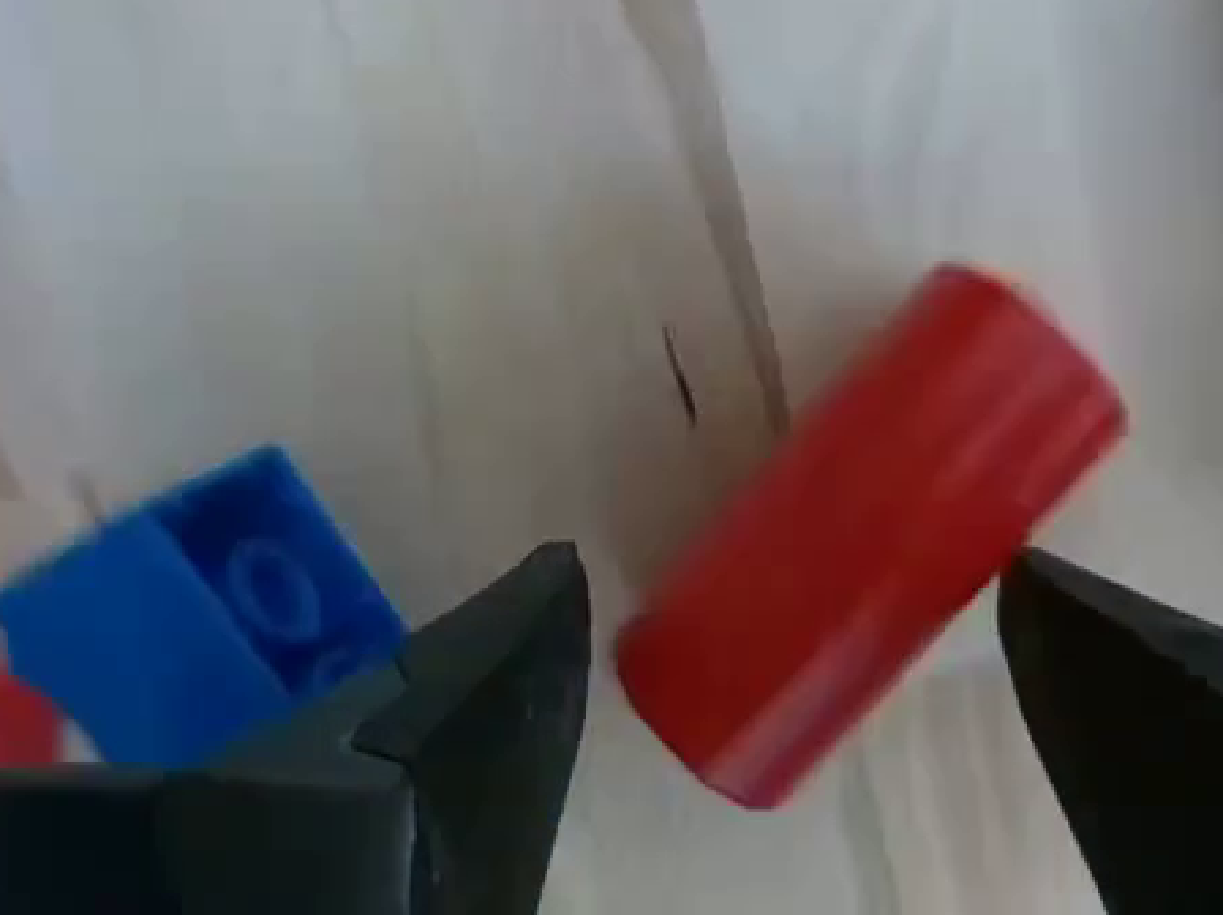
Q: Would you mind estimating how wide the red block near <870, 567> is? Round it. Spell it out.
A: three centimetres
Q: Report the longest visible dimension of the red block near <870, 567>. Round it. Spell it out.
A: six centimetres
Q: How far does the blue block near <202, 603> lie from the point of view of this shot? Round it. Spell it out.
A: nine centimetres
